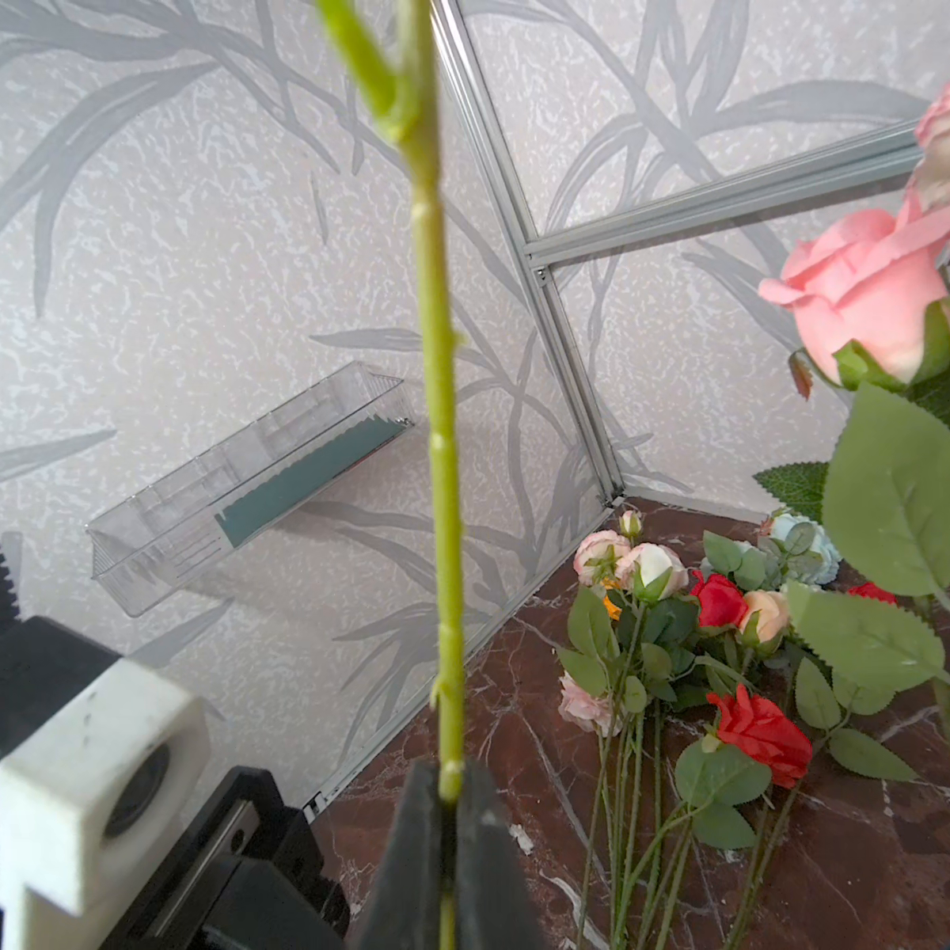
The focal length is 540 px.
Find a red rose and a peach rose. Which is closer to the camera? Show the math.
Red rose: at (758, 730), depth ~ 43.9 cm
Peach rose: at (859, 285), depth ~ 17.3 cm
Compare the depths: 17.3 < 43.9
Closer: peach rose
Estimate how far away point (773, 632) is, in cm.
51.0
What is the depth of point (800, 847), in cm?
41.9
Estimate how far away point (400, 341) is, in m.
0.723
